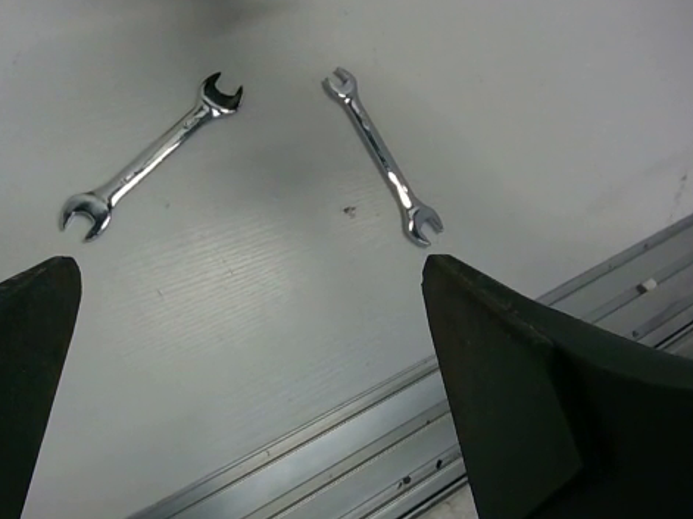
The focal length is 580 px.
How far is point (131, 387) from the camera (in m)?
0.332
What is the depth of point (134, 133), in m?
0.377
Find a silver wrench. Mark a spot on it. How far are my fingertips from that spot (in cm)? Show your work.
Where the fingertips would meet: at (248, 267), depth ≈ 14.9 cm
Silver wrench: at (96, 203), depth ≈ 35.5 cm
Forward = object depth − fingertip depth = 35.5 − 14.9 = 20.6 cm
Right of the fingertips ≈ -10.2 cm
Down from the fingertips ≈ -1.6 cm
Total distance = √(forward² + right² + down²) = √(20.6² + (-10.2)² + (-1.6)²) = 23.0 cm
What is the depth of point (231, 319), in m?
0.361
